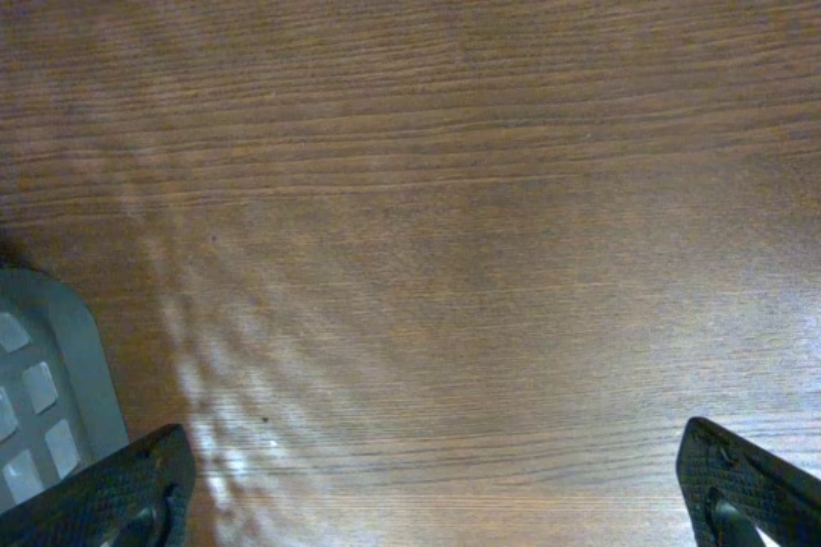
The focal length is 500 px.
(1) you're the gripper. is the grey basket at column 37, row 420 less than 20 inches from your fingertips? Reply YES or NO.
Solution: YES
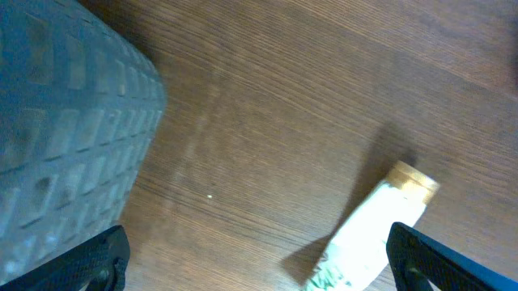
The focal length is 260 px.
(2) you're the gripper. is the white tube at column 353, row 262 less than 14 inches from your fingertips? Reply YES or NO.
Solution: YES
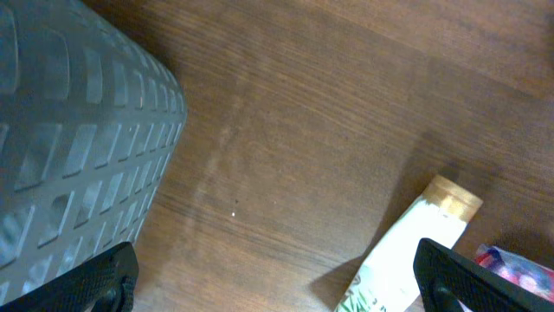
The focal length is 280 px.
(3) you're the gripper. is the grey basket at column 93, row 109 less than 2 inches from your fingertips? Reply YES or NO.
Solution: NO
